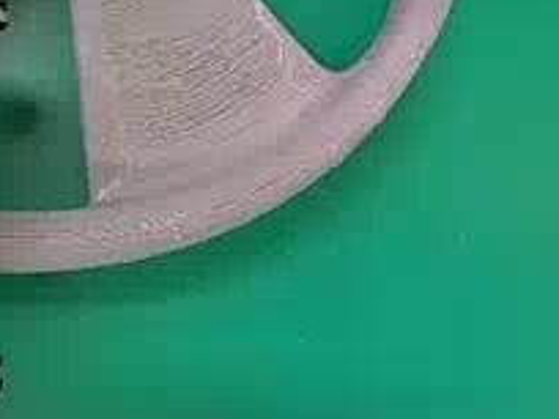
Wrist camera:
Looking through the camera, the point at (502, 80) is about 26 centimeters away.
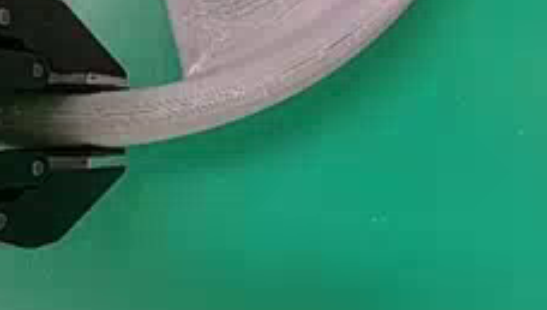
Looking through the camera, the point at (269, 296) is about 21 centimeters away.
